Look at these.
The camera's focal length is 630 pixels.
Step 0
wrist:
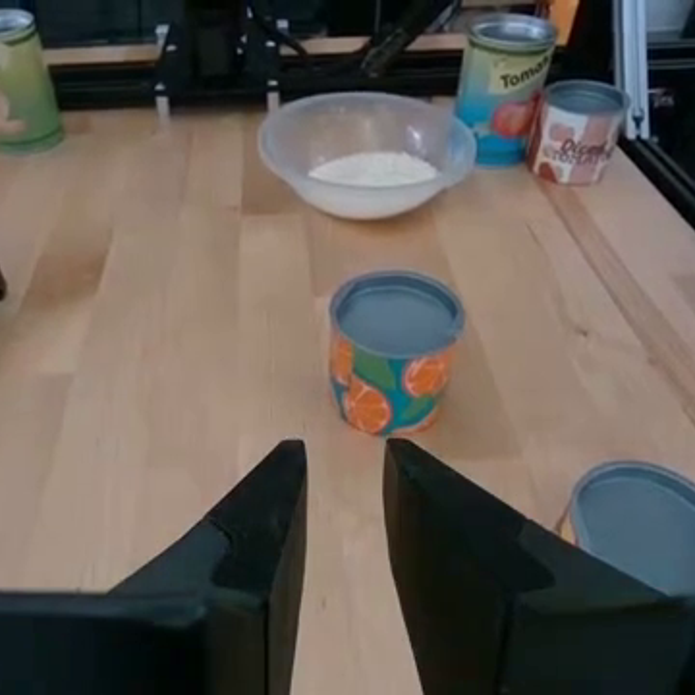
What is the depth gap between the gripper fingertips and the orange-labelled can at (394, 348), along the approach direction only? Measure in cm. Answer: 17.9 centimeters
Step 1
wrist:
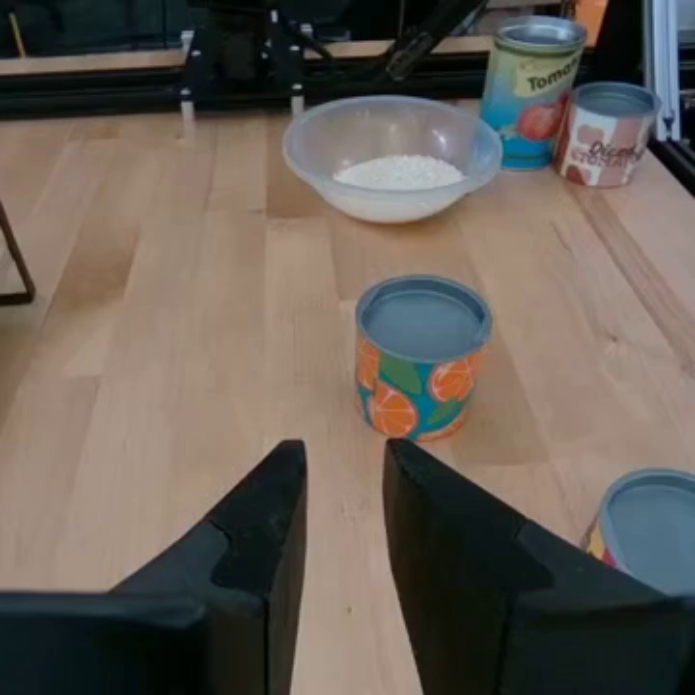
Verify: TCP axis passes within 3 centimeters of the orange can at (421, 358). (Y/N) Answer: N
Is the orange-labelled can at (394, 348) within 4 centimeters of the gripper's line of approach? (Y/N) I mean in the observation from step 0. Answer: N
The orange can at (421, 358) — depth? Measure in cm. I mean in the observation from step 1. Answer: 29.0 centimeters
